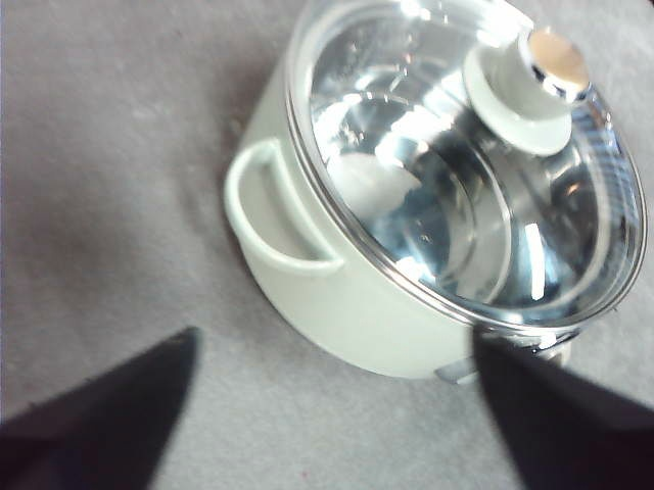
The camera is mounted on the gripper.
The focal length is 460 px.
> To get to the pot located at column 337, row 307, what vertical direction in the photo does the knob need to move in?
Down.
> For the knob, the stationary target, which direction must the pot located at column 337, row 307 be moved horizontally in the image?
Right.
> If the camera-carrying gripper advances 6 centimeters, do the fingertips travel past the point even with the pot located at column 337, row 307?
No.
